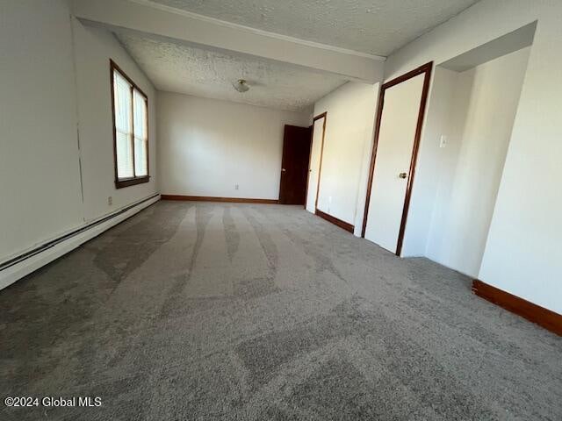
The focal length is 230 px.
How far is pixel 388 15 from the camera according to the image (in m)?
2.21

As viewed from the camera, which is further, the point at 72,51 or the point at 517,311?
the point at 72,51

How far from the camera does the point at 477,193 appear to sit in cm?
233

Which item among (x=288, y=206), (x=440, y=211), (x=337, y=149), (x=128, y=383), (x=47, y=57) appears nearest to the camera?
(x=128, y=383)

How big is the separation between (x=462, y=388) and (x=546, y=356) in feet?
2.33

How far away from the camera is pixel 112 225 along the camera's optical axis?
3.01 m

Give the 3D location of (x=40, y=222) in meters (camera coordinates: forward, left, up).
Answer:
(1.84, 1.94, -0.10)

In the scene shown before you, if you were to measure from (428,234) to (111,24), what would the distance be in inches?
162

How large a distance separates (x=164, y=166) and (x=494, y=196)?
5.89m

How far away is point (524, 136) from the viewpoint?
1662 millimetres

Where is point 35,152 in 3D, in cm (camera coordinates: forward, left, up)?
(177, 191, 46)

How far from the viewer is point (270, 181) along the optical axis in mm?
6105

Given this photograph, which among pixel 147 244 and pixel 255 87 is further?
pixel 255 87

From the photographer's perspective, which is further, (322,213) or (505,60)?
(322,213)

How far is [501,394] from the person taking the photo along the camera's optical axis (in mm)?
1012

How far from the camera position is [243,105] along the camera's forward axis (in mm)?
5617

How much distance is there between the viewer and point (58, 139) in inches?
79.3

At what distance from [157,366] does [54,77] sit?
2.47 meters

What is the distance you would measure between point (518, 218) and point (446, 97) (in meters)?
1.52

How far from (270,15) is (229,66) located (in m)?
1.42

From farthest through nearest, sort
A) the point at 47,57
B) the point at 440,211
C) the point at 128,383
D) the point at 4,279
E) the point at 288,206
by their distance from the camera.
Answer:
the point at 288,206 > the point at 440,211 > the point at 47,57 > the point at 4,279 > the point at 128,383

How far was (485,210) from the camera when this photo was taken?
2244 millimetres

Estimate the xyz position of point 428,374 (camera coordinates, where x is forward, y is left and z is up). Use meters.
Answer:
(1.09, -0.70, -0.78)
